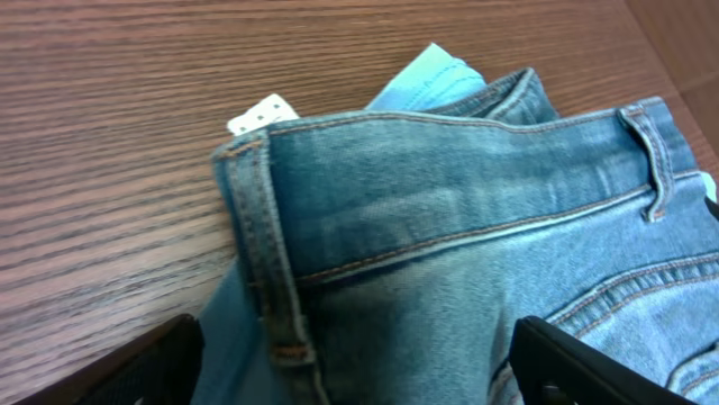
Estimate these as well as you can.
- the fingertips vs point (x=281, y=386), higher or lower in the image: higher
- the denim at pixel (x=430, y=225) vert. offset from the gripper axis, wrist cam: 3 centimeters up
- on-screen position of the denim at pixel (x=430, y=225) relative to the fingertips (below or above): above
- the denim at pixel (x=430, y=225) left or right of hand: right
